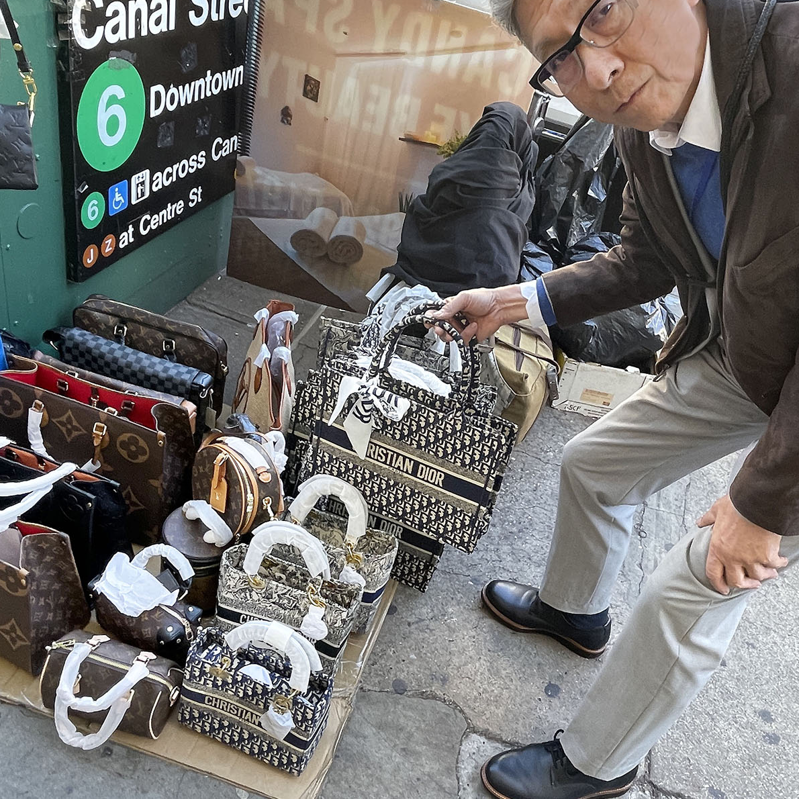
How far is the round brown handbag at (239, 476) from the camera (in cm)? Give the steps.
Opposite edges: (238, 436), (238, 535)
Physical size ≈ 26.6 cm
Size in the image = 535 − 436 = 99 px
Focal length ≈ 790 px
Distance from the camera = focal length × physical size / size in the image = 790 × 26.6 / 99 = 212.3 cm
